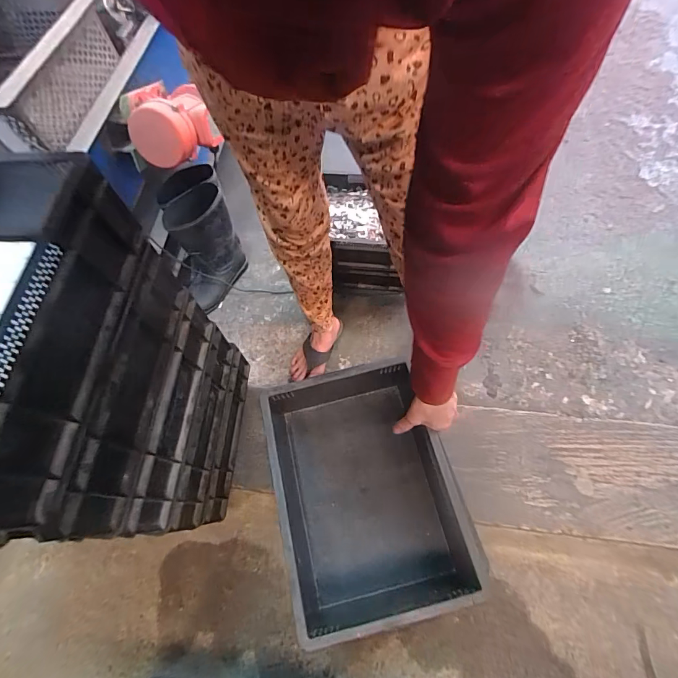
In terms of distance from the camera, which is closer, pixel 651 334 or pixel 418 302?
pixel 418 302

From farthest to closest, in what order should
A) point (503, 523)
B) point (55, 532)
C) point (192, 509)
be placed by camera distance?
point (503, 523) > point (192, 509) > point (55, 532)

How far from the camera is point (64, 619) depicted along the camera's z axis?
2.349 ft

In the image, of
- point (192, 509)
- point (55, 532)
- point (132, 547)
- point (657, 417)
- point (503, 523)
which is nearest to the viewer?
point (55, 532)

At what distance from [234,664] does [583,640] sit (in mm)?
622

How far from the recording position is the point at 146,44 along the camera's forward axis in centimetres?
92.5

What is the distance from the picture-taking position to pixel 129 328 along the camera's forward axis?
16.72 inches

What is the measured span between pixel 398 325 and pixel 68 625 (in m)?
0.98

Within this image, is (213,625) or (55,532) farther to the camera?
(213,625)

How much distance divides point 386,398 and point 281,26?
0.61m

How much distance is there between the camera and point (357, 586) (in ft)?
1.83

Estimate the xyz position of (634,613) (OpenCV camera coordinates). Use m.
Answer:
(0.532, 0.495, 0.664)

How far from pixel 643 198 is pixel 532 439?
96.4 centimetres

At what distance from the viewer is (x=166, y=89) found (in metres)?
0.96

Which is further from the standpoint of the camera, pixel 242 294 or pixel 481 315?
pixel 242 294

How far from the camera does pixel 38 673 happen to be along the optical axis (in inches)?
26.35

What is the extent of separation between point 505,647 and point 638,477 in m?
0.40

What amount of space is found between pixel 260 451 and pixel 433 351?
1.633 feet

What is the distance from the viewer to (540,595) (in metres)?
0.68

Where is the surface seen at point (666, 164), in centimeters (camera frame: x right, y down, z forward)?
(108.7, -57.8, 122.3)

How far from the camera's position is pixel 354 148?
0.53m

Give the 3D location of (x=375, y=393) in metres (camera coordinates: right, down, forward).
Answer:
(0.069, 0.103, 0.692)

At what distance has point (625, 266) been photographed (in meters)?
1.08
